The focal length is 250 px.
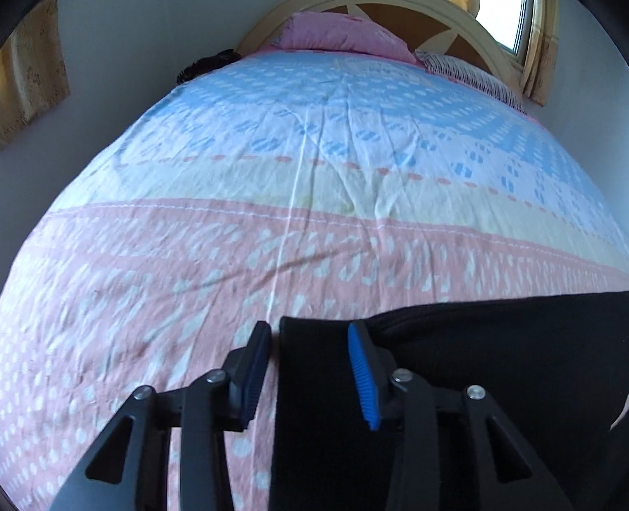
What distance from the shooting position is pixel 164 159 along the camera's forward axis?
0.222 meters

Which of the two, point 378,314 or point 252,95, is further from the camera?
point 252,95

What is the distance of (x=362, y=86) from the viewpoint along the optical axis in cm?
44.9

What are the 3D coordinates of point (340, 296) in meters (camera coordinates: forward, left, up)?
(0.141, -0.015, -0.023)

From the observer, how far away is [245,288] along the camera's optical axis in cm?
13.9

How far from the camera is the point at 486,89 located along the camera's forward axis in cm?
86.8

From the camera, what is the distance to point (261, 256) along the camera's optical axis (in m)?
0.154

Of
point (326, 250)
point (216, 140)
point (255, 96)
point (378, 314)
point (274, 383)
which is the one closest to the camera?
point (274, 383)

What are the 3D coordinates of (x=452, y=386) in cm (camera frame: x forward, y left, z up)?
(10.6, -7.4, -6.9)

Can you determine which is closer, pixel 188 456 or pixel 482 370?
pixel 188 456

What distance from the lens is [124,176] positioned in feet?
0.677

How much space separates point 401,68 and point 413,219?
0.868m

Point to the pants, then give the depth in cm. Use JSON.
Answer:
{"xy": [500, 354], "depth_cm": 11.6}

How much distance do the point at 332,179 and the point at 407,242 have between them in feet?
0.275

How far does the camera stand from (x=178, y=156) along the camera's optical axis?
0.738 ft

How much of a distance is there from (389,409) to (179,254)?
14.8 cm

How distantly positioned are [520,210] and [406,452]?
0.960ft

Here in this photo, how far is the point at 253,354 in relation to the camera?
0.089 m
